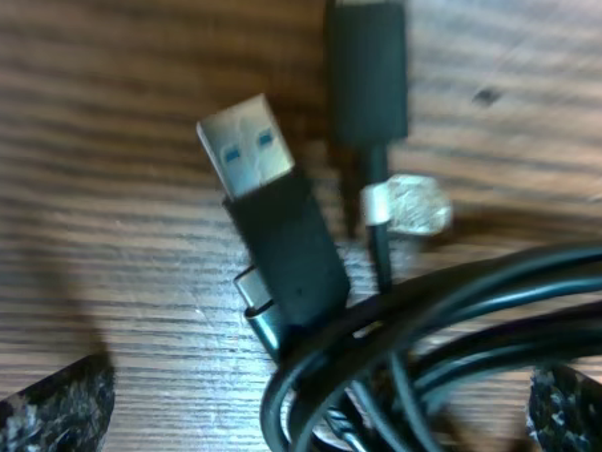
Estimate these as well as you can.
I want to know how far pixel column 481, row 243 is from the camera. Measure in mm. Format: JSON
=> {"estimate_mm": 88}
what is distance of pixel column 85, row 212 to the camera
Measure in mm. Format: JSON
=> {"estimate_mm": 82}
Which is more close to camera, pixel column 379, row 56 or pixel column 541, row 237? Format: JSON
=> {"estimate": "pixel column 379, row 56"}
